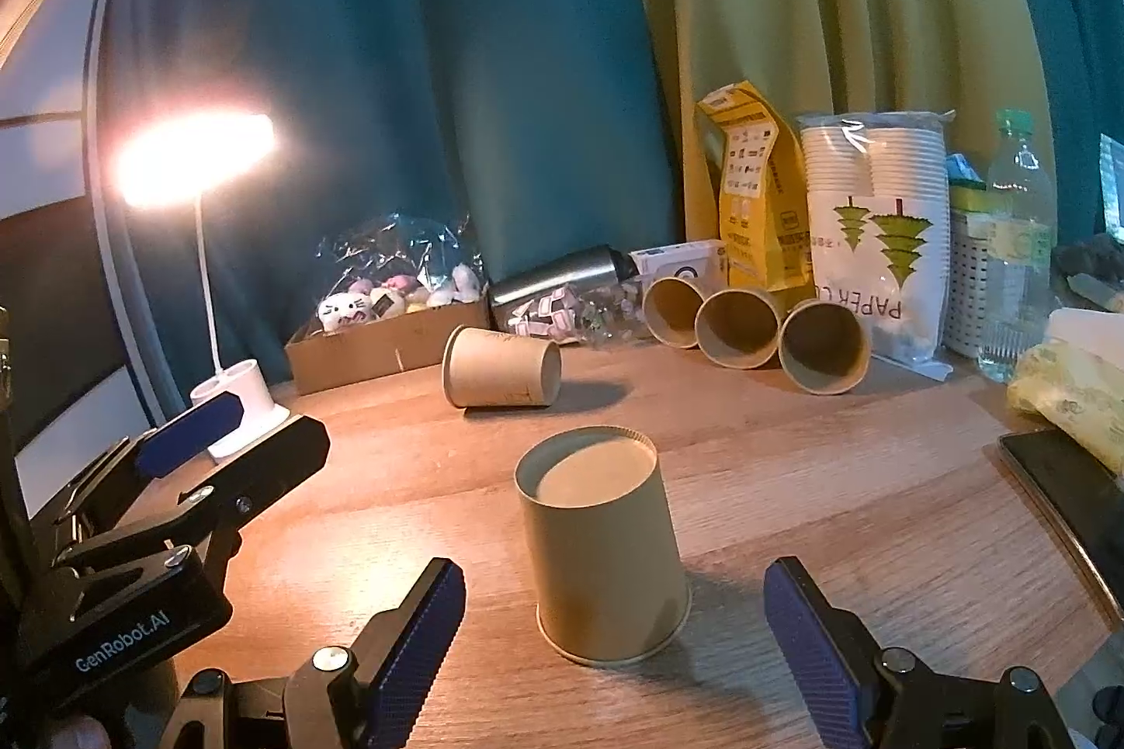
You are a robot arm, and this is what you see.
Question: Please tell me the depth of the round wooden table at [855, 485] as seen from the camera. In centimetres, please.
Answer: approximately 25 centimetres

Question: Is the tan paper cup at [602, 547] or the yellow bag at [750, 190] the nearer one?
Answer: the tan paper cup

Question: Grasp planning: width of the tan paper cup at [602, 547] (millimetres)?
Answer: approximately 52 millimetres

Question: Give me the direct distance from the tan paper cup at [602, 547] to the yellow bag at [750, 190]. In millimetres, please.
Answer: approximately 434 millimetres

